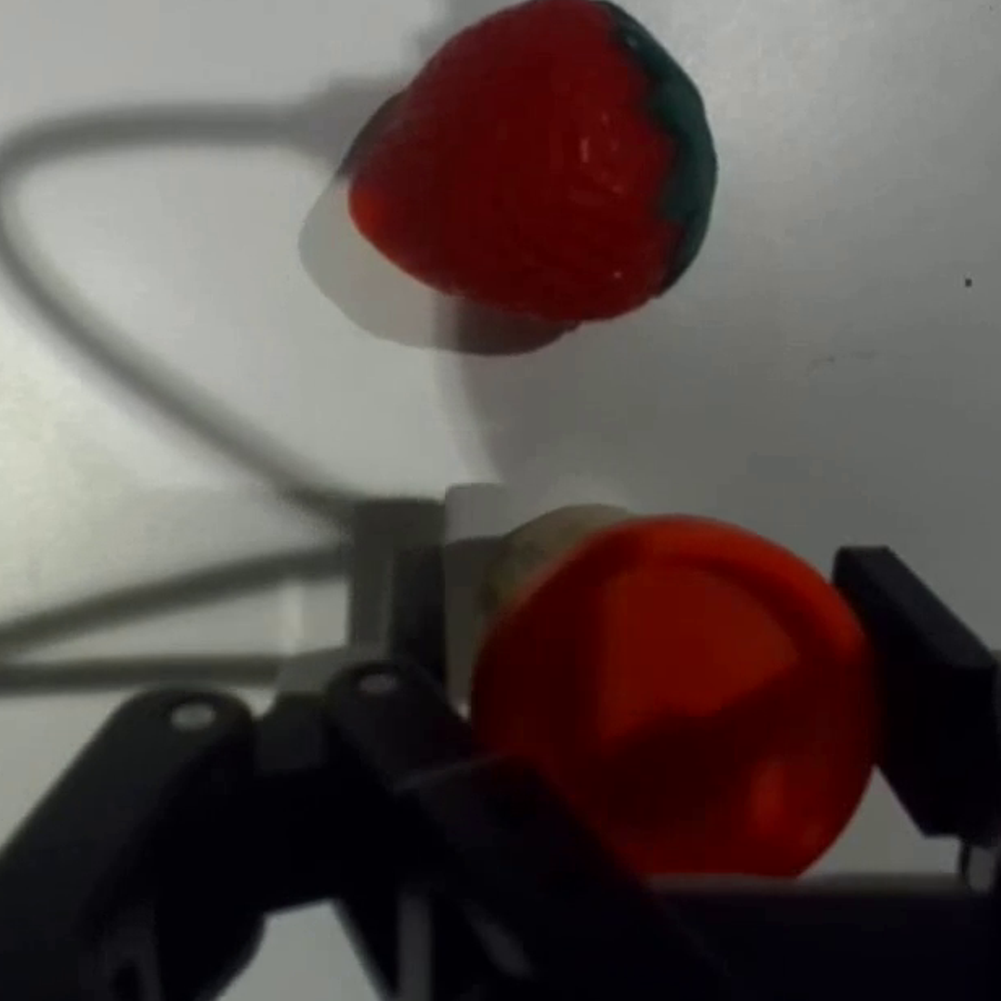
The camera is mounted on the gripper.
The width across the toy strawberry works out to four centimetres.
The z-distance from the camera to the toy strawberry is fifteen centimetres.
